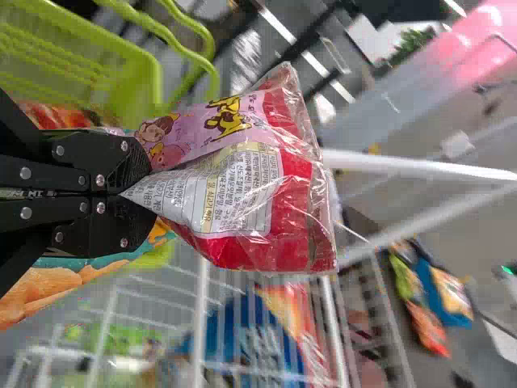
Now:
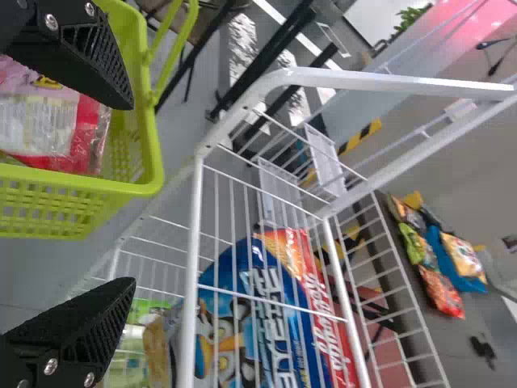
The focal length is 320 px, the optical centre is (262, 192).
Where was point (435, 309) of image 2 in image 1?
[419, 344]
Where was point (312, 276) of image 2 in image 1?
[308, 336]
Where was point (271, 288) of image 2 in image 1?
[269, 351]
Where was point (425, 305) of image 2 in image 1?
[410, 339]
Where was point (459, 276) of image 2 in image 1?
[446, 312]
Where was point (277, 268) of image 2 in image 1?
[276, 330]
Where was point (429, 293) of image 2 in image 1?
[415, 328]
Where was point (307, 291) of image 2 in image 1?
[303, 353]
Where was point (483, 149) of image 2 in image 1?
[476, 187]
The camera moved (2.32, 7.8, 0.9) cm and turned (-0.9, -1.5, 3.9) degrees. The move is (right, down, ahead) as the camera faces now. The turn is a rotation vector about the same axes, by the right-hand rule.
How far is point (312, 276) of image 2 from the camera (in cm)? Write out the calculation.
Match in image 1: (308, 336)
Lens distortion: small
Corrected for the turn = (308, 336) rotated by (0.9, 1.5, -3.9) degrees = (326, 327)
Shift in y = 327 - 276 = 51 px
Pixels from centre = 327 - 192 = 135 px
Depth = (focal length × move down - pixels from centre × move ahead) / shift = (320 × 7.8 - 135 × 0.9) / 51 = (2496 - 121.5) / 51 = 2374.5 / 51 = 46.6 cm
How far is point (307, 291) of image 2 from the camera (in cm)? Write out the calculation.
Match in image 1: (303, 353)
Lens distortion: small
Corrected for the turn = (303, 353) rotated by (0.9, 1.5, -3.9) degrees = (322, 344)
Shift in y = 344 - 291 = 53 px
Pixels from centre = 344 - 192 = 152 px
Depth = (focal length × move down - pixels from centre × move ahead) / shift = (320 × 7.8 - 152 × 0.9) / 53 = (2496 - 136.8) / 53 = 2359.2 / 53 = 44.5 cm
